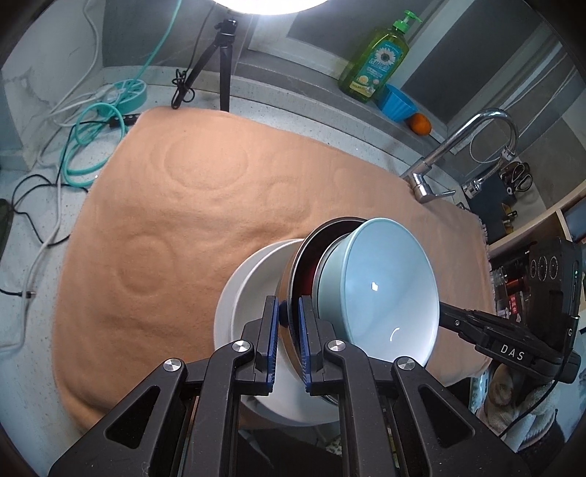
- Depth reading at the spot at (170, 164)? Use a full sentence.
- The camera's distance to the spot at (170, 164) comes out to 0.254 m.
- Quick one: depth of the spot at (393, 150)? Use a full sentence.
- Relative to the camera, the spot at (393, 150) sits at a depth of 0.545 m.
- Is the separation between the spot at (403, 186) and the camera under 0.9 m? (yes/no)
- Yes.
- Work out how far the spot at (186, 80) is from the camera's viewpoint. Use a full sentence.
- The camera's distance to the spot at (186, 80) comes out to 0.279 m.
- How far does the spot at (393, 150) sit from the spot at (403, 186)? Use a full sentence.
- Taking depth into account, the spot at (403, 186) and the spot at (393, 150) are 0.179 m apart.
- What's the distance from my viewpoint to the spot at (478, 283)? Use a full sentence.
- The depth at the spot at (478, 283) is 0.444 m.
